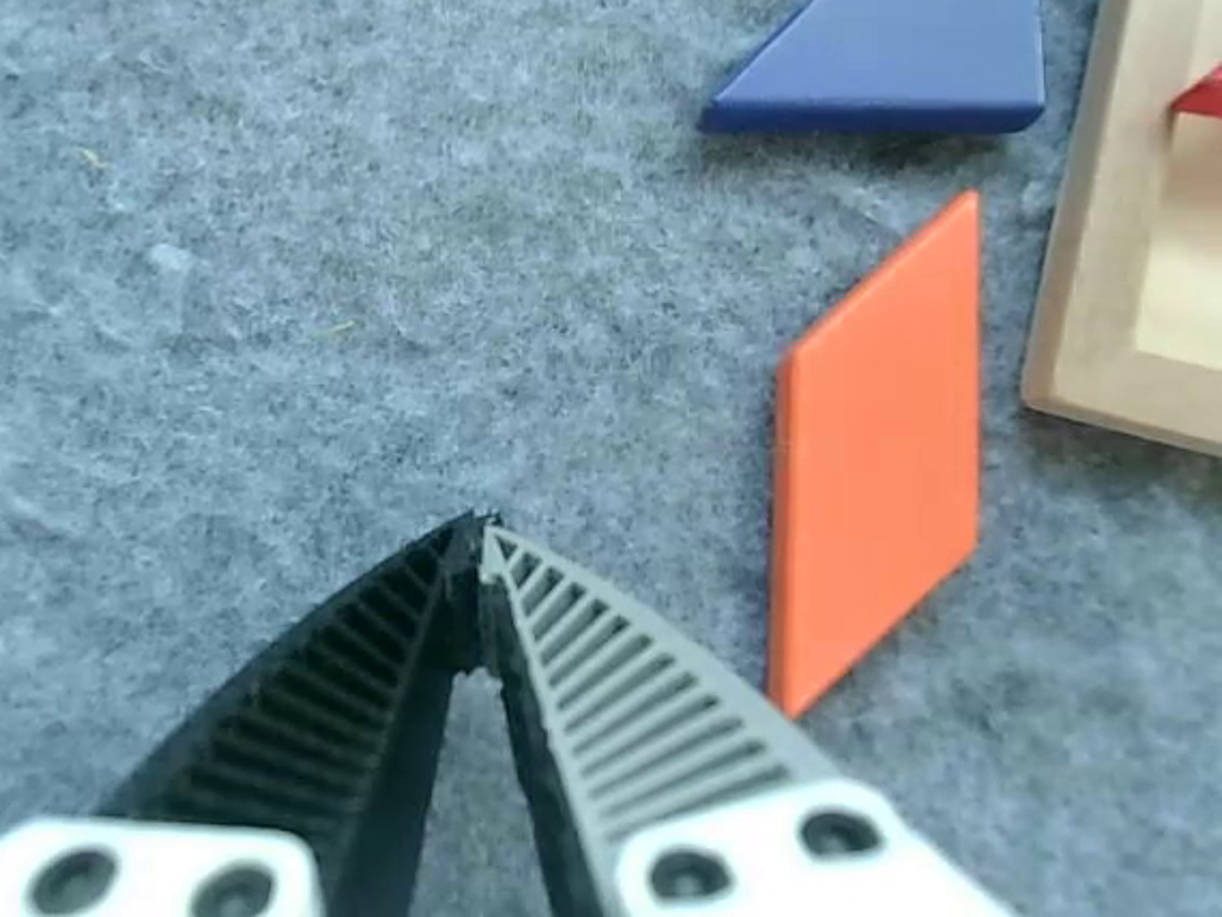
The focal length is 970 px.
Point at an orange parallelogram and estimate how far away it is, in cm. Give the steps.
Pixel: (879, 458)
Edge pixels: (775, 448), (979, 456)
Size in pixels = √((979 − 775)² + (456 − 448)²) = 204 px
True size ≈ 2.6 cm
Distance = focal length × true size ÷ size in pixels = 970 × 2.6 ÷ 204 = 12.4 cm
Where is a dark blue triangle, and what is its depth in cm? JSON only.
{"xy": [924, 28], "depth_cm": 13.1}
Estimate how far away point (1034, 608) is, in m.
0.13
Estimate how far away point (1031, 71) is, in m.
0.13
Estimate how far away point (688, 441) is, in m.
0.14
